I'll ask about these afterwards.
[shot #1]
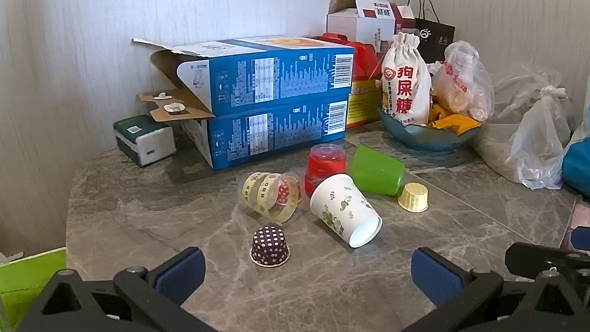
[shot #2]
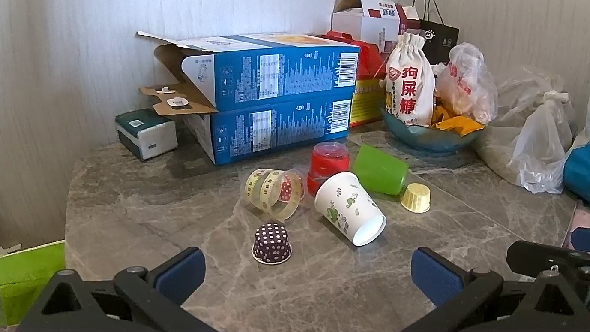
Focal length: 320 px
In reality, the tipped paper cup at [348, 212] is 57 millimeters wide.
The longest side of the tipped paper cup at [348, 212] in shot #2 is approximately 97 millimeters.
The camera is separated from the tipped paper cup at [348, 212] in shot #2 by 377 millimeters.
